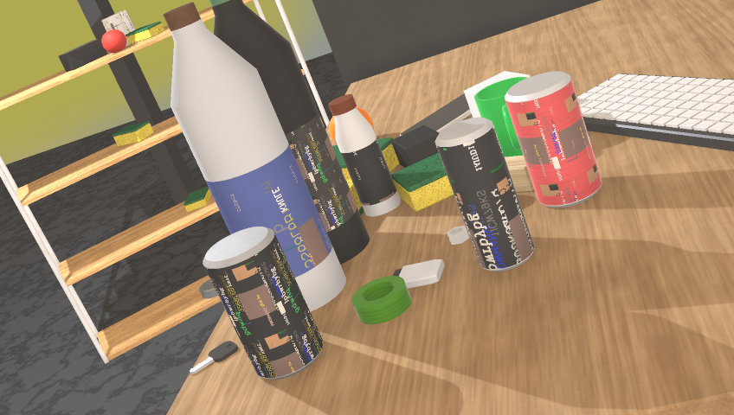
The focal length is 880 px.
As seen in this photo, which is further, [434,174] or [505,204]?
[434,174]

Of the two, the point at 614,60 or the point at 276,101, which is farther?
the point at 614,60

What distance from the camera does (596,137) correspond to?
3.309 ft

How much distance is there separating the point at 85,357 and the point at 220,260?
203.9cm

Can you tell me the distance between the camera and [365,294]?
2.706 feet

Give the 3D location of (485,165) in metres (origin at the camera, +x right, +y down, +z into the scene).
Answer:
(0.101, -0.036, 0.760)

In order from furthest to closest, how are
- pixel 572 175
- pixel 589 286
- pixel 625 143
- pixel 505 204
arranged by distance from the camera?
1. pixel 625 143
2. pixel 572 175
3. pixel 505 204
4. pixel 589 286

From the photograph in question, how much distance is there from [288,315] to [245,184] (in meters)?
0.140

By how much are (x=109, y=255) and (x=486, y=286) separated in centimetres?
191.7

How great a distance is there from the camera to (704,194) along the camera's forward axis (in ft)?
2.607

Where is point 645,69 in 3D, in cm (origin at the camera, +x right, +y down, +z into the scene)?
(36.5, -18.1, 116.2)

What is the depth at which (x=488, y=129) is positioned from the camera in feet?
2.488

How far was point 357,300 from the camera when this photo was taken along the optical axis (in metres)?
0.812

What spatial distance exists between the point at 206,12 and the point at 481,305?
1.959 m

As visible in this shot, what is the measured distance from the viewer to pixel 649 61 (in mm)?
1184

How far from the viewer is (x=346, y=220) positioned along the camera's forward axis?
3.101 ft

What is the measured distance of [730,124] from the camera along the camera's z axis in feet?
2.847
